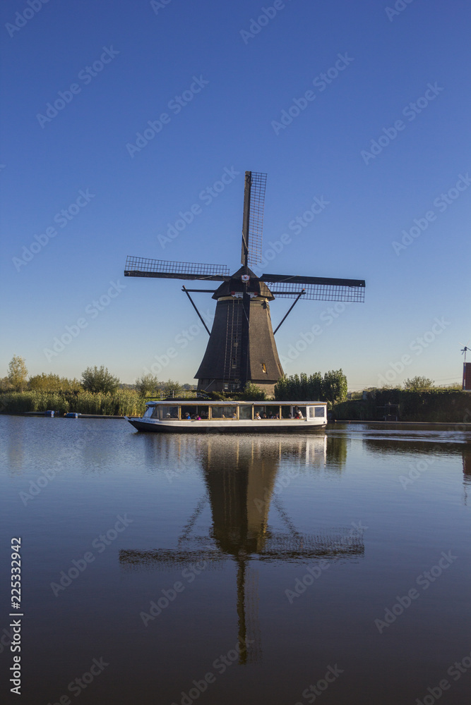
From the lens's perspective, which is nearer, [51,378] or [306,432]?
[306,432]

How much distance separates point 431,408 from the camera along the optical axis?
5603cm

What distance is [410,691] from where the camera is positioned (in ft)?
18.3

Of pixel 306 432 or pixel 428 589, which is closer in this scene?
pixel 428 589

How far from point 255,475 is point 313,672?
13414 mm

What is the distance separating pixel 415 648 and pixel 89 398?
194 feet

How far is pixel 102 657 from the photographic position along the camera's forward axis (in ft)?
20.0

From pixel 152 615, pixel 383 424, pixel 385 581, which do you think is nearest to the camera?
pixel 152 615

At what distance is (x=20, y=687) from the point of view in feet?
18.0

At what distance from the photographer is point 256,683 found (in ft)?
18.7

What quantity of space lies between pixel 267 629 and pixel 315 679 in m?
1.13

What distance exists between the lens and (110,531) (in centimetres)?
1127

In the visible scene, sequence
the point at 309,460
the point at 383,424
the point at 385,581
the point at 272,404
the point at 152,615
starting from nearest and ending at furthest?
the point at 152,615, the point at 385,581, the point at 309,460, the point at 272,404, the point at 383,424

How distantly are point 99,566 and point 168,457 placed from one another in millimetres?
15706

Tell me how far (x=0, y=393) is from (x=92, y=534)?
231 ft

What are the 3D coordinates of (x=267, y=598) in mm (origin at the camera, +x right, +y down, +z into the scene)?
(439, 3326, 7773)

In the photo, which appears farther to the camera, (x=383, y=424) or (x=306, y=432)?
(x=383, y=424)

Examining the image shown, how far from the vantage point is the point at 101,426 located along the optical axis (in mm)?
45594

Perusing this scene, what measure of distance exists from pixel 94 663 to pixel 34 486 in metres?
11.3

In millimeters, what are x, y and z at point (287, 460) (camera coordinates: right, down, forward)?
(2176, 4546, 24281)

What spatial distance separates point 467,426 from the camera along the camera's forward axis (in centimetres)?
5150

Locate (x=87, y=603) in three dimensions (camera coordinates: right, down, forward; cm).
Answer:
(-193, 328, 748)

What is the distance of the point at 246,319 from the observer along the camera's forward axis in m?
52.0
